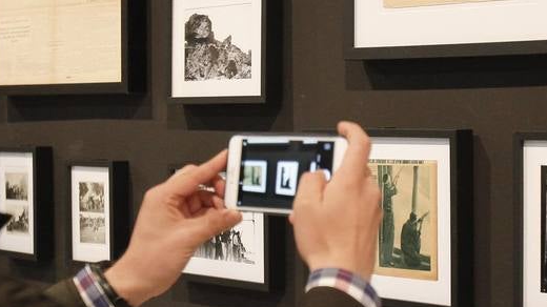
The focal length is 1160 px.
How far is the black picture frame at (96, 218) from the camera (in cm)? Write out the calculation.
Opposite edges: (99, 164), (100, 263)
Physical size ≈ 23.2 cm
Apparent size = √((100 - 99)² + (263 - 164)²) = 99 px
Distance from the camera = focal length · physical size / apparent size = 1160 · 23.2 / 99 = 271.8 cm
